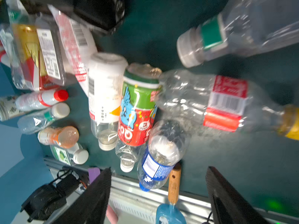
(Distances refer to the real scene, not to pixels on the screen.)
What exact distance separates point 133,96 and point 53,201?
0.460m

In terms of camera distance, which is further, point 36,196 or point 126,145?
point 36,196

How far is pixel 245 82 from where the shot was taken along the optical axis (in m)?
0.126

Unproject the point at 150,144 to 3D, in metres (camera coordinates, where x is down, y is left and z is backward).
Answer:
(0.048, -0.003, -0.202)

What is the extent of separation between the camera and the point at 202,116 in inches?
5.40

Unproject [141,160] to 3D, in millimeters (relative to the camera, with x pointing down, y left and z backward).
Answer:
(82, 14, -238)

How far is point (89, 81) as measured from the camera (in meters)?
0.199

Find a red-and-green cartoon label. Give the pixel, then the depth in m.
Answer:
[138, 108], 0.184 m

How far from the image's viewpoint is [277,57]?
131 millimetres

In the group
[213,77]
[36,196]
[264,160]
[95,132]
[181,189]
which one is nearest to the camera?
[213,77]

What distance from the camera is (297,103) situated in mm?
137

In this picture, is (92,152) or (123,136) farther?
(92,152)

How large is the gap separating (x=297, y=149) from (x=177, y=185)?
185 millimetres

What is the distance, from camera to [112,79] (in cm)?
19.0

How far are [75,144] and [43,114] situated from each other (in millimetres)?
123

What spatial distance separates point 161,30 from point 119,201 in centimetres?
46.8

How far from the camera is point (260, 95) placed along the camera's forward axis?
120 mm

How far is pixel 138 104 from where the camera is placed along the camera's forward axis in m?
0.180
